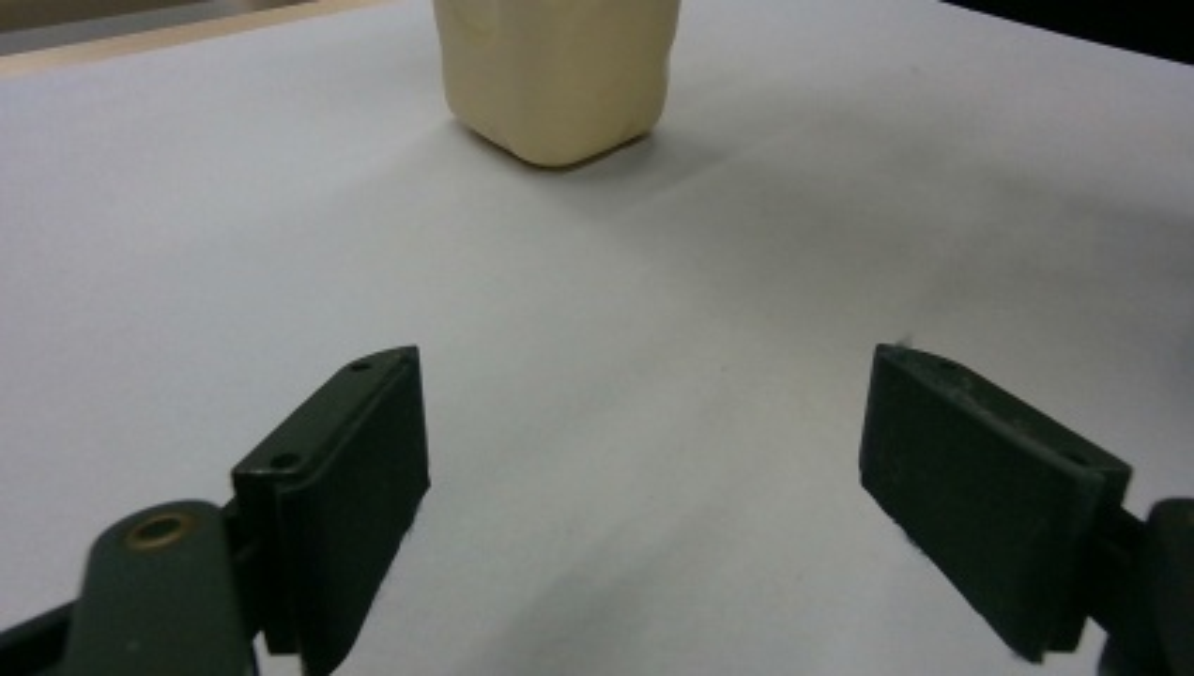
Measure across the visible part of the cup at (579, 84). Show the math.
Physical size ≈ 9.8 cm
Edges: (443, 84), (665, 84)
Size in the image = 665 - 443 = 222 px
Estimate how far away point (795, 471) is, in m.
0.17
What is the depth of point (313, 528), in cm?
6.4
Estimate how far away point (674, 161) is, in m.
0.28
